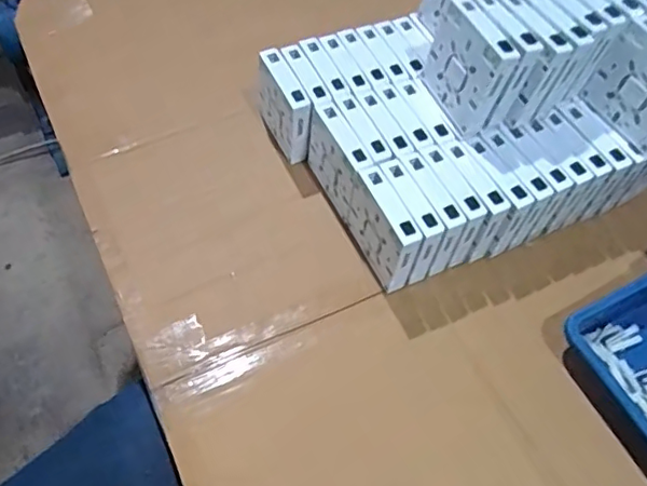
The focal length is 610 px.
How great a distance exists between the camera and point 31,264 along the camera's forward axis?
139.7 centimetres

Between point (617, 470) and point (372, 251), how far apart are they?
26.6 centimetres

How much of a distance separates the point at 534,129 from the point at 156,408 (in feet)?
1.39

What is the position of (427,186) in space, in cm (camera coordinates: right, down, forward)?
(9.1, -5.0, 54.7)

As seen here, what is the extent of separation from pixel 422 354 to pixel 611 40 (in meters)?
0.32

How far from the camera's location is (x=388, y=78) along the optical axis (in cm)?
61.5

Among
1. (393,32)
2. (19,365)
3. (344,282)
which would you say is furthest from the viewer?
(19,365)

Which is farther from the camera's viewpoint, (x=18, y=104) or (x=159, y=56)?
(x=18, y=104)

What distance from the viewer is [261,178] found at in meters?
0.66

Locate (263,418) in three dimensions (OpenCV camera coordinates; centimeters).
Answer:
(-5.1, 14.8, 51.6)

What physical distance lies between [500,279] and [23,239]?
1.21 metres

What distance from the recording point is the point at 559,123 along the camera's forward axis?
1.945ft

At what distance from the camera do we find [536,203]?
55.2cm

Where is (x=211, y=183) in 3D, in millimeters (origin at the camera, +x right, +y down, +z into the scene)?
(-121, -65, 657)

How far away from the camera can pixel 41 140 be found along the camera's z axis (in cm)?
157.0

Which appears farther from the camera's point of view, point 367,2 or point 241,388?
point 367,2

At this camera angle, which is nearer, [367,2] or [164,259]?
[164,259]

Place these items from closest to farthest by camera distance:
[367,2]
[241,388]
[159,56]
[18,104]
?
[241,388]
[159,56]
[367,2]
[18,104]

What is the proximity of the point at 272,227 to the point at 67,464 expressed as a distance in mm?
286

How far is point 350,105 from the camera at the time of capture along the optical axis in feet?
1.96

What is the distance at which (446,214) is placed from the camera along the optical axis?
0.53 metres

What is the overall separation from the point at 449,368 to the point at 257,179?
278mm

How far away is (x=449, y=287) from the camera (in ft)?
1.92
